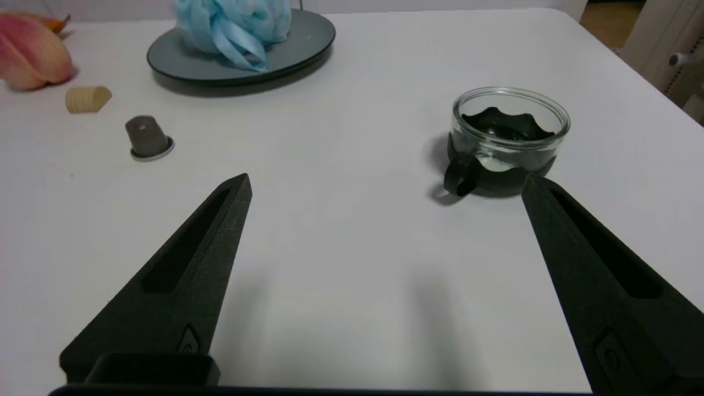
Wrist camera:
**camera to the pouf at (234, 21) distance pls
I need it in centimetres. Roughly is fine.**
39cm.

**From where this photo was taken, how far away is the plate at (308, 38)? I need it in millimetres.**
Depth: 480mm.

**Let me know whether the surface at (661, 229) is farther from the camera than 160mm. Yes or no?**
Yes

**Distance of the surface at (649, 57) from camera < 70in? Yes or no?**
Yes

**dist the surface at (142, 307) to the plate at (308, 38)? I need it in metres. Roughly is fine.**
roughly 0.47m

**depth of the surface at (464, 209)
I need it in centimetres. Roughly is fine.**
Estimated at 25cm.

